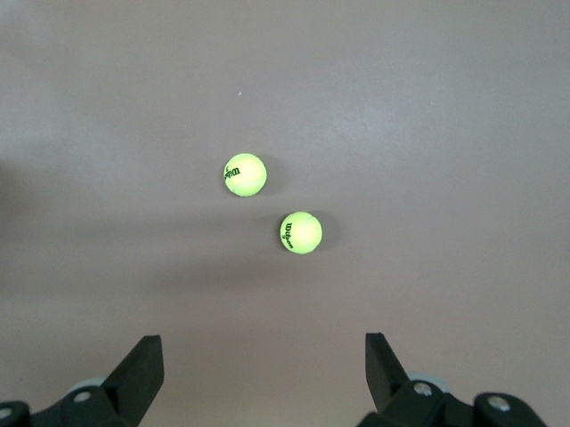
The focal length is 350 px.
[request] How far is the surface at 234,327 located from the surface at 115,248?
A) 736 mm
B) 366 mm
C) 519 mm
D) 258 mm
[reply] D
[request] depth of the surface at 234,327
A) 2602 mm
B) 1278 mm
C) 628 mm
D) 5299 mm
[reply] C
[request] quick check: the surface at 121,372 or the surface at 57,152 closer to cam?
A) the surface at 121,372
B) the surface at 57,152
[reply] A
